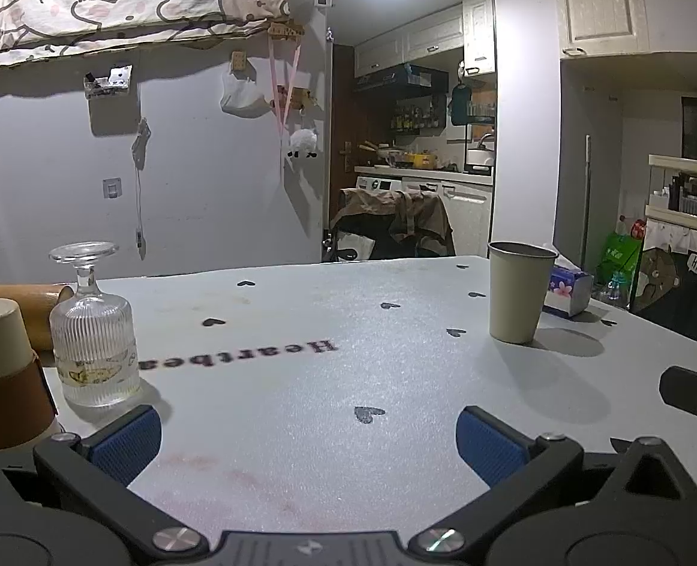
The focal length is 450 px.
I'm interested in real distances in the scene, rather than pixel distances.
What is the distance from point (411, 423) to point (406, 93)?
3.346 meters

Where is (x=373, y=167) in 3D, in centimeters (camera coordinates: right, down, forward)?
(19.4, -86.4, 327.7)

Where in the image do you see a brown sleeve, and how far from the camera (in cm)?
[2,410], 20.1 cm

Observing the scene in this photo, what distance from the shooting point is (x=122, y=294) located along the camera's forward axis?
0.585 meters

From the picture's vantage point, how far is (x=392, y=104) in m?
3.649

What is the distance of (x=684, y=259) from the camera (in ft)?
4.316

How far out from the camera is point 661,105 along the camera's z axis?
1612mm

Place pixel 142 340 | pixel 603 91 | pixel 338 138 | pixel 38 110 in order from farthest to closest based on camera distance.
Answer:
pixel 338 138 > pixel 603 91 > pixel 38 110 > pixel 142 340

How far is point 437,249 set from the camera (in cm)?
155.3

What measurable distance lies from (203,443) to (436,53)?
110.75 inches

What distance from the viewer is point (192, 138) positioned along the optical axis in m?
1.197

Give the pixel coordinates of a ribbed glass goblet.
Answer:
[94, 333]

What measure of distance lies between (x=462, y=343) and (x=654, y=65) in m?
1.675

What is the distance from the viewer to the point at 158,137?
115.4cm

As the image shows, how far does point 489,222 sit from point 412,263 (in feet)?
5.025

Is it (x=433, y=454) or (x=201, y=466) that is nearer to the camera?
(x=201, y=466)

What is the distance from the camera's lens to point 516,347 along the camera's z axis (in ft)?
1.539

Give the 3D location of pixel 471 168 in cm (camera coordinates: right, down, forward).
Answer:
(68.2, -62.7, 233.9)

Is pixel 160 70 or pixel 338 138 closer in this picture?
pixel 160 70
